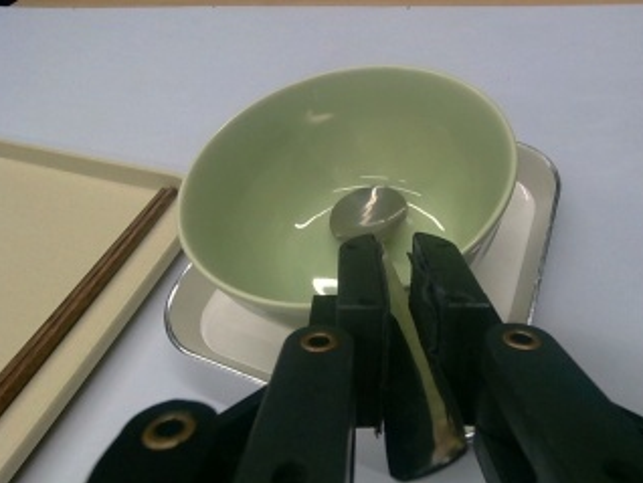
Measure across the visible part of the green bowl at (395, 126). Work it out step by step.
Real size ~ 11.9 cm
Edge pixels: (183, 241), (507, 128)
Size in the image = sqrt((507 - 183)**2 + (241 - 128)**2) = 343 px
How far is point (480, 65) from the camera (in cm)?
29.5
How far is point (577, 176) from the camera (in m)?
0.223
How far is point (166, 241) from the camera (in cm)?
24.2
